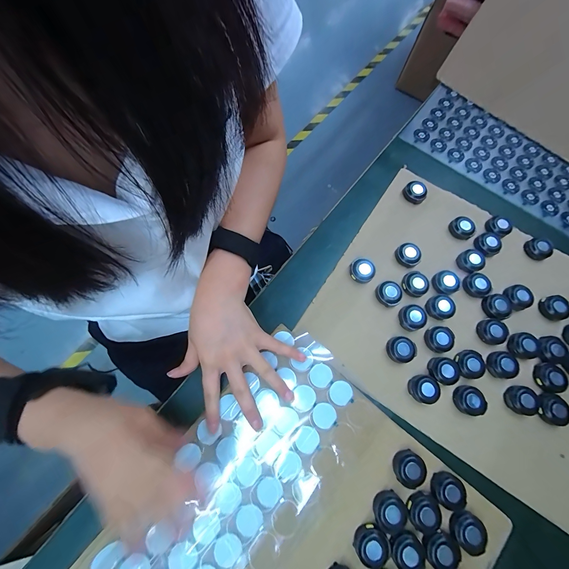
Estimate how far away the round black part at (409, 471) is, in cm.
26.3
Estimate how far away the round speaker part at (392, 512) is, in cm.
24.9
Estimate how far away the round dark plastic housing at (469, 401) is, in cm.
28.7
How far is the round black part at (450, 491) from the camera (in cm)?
25.7
